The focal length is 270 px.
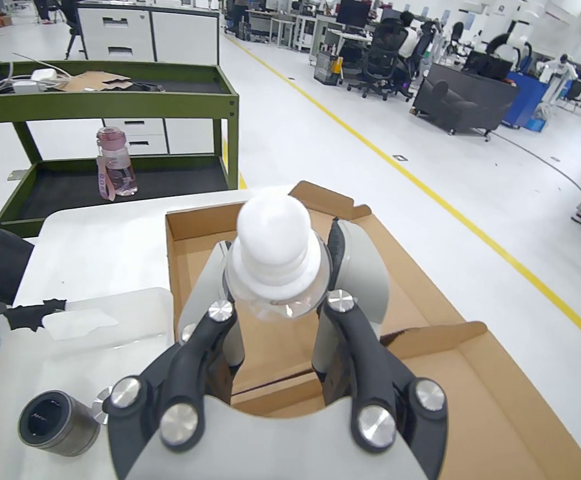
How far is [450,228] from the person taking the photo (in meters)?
1.67

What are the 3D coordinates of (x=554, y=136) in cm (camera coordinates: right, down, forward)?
(443.8, -174.3, 410.0)

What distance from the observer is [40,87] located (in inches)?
26.16

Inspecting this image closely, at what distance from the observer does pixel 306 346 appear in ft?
1.26

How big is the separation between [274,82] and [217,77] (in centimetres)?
326.7

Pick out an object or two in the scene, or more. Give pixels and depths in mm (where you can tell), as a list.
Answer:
- green cart [93, 109]: 559 mm
- pink bottle [116, 167]: 825 mm
- clear plastic tray [2, 348]
- black-bored metal bearing [57, 424]

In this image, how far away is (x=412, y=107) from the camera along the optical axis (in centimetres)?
353.8

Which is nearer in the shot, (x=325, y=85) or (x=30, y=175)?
(x=30, y=175)

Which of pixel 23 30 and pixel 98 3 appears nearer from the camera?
pixel 98 3

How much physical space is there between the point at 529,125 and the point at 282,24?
198.48 inches

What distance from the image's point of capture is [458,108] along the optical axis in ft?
9.55

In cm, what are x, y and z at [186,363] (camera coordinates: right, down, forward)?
(-2.8, 3.3, 7.0)

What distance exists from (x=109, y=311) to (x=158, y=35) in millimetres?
1830

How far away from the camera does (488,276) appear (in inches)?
54.96

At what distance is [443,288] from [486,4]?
339.9 centimetres

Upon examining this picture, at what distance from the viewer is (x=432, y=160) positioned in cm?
244.4

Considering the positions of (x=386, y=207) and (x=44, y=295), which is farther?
(x=386, y=207)

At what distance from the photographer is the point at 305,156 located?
212.2cm
